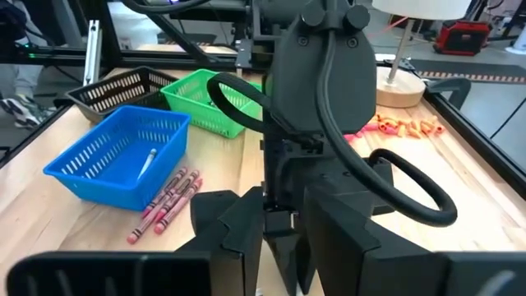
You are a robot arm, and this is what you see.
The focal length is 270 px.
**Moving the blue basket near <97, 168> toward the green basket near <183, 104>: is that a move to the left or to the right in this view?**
right

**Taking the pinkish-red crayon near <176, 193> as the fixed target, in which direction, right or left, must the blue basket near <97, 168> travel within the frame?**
right

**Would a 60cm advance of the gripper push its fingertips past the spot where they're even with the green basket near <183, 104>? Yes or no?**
yes

